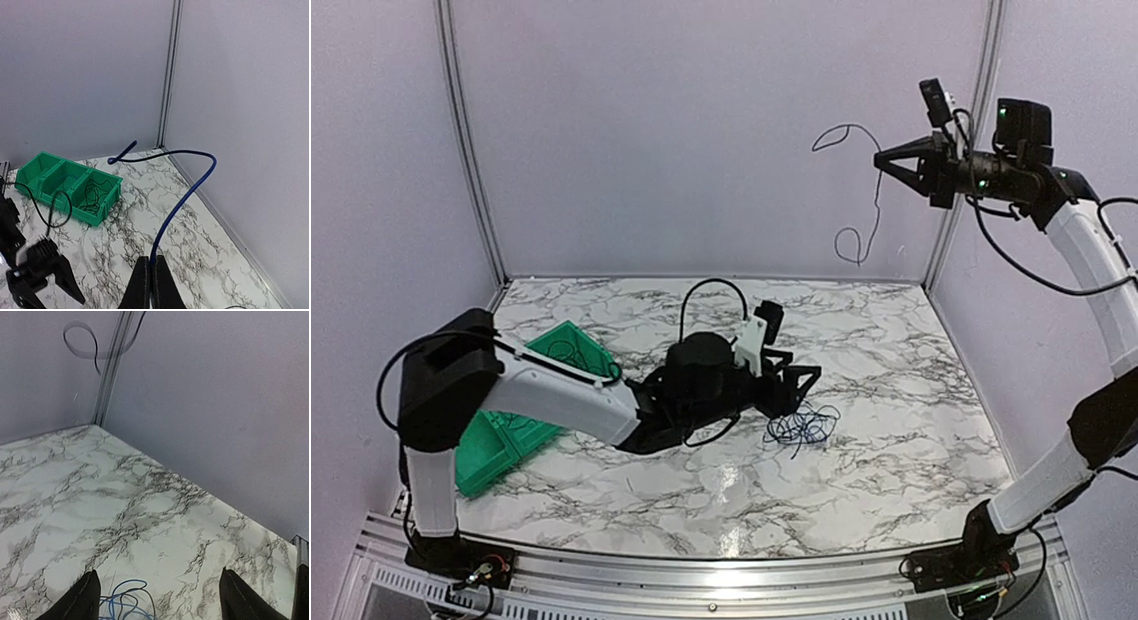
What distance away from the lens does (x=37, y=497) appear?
349 millimetres

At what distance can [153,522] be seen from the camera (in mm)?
390

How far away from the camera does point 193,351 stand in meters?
0.514

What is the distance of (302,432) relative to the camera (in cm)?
42.6

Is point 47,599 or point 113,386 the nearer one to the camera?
point 47,599

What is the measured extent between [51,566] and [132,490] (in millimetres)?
241

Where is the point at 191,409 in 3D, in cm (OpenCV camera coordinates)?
(9.9, -15.0, 56.6)

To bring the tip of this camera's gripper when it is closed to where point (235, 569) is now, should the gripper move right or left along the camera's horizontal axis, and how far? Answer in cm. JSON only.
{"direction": "right", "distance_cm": 14.2}

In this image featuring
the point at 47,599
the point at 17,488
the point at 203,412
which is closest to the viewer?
the point at 47,599

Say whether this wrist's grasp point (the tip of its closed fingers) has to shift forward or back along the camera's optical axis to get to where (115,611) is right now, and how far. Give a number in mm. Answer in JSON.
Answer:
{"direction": "forward", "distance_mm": 136}

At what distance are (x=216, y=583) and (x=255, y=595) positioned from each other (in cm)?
28.3

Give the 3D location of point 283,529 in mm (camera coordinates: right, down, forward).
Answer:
(354, 175, 507)

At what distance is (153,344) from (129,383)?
0.481 feet

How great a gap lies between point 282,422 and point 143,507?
14.72 inches

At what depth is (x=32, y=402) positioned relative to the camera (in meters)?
0.495

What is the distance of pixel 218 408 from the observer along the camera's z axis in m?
0.524

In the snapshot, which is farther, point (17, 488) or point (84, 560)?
point (17, 488)

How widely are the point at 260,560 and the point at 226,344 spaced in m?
0.501

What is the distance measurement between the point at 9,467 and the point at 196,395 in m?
0.482

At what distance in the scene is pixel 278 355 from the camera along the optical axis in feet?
1.326

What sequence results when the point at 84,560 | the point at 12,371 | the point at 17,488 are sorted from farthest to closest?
the point at 12,371, the point at 17,488, the point at 84,560

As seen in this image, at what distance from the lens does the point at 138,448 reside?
695mm

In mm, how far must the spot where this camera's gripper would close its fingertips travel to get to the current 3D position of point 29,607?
216

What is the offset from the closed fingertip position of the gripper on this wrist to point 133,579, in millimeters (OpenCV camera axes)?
(-32, 106, 185)

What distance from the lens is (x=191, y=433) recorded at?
0.584m

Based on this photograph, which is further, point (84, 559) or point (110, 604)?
point (84, 559)

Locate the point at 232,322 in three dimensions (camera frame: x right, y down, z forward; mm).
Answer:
(192, -356, 435)
